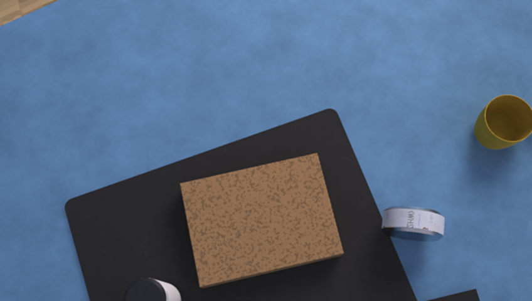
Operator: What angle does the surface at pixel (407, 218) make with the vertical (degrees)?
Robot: 67 degrees
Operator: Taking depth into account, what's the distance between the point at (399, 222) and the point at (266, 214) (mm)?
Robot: 186 millimeters
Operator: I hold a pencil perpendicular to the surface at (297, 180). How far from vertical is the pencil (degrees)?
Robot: 0 degrees
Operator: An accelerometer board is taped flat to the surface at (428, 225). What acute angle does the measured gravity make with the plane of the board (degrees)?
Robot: 75 degrees
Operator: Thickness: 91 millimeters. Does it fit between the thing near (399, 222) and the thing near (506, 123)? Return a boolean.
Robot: true
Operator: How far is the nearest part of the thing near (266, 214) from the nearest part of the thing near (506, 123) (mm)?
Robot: 248 millimeters
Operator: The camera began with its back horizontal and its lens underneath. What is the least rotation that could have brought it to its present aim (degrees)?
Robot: 16 degrees
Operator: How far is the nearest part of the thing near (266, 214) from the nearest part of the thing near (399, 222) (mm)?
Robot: 62 millimeters
